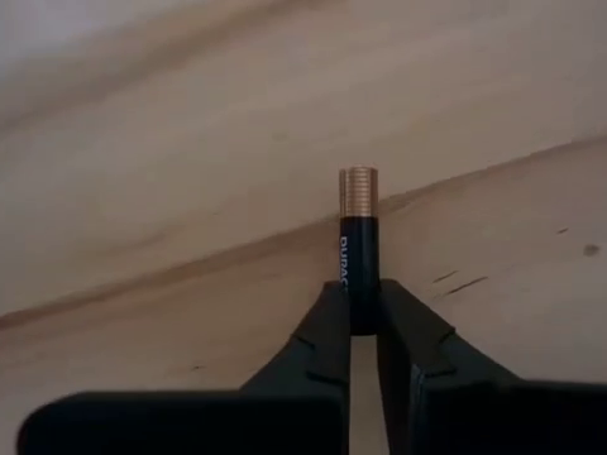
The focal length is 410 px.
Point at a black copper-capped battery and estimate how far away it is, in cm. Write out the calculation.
Location: (358, 240)
Edge pixels: (358, 167), (361, 334)
Apparent size = sqrt((361 - 358)**2 + (334 - 167)**2) = 167 px
Actual size ~ 4.3 cm
Distance = focal length * actual size / apparent size = 410 * 4.3 / 167 = 10.6 cm
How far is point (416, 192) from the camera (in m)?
0.125
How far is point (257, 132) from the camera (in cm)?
13.4
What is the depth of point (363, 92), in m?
0.133
